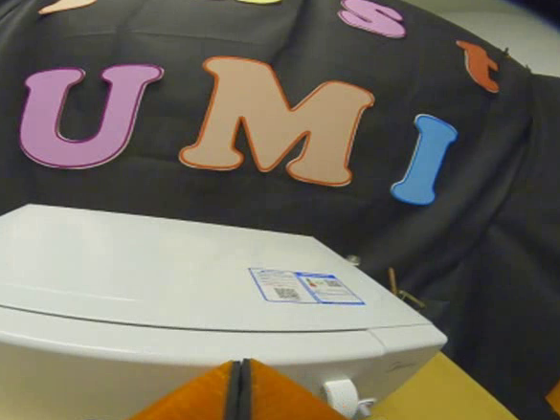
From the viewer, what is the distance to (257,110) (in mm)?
531

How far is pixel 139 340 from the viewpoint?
0.402 feet

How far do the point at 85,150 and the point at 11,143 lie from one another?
0.20 m

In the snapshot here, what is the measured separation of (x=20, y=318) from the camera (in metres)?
0.10

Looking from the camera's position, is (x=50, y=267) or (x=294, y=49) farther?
(x=294, y=49)

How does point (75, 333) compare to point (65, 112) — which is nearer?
point (75, 333)

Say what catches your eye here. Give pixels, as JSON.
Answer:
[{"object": "white microwave oven", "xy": [141, 305]}]

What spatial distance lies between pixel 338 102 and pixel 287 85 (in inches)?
4.16

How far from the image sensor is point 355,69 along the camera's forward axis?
563 mm

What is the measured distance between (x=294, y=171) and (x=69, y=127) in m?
0.45

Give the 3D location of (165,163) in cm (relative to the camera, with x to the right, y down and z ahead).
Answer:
(-20.3, -10.1, 52.0)

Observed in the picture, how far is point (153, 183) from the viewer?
526 millimetres

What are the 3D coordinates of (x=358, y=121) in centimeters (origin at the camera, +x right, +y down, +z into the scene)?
(16.3, -20.8, 58.9)

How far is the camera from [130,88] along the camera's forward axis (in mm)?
473

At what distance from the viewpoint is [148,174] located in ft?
1.70

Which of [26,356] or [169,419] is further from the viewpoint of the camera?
[26,356]

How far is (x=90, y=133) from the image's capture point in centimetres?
47.9

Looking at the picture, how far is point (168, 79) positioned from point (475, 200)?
744 mm
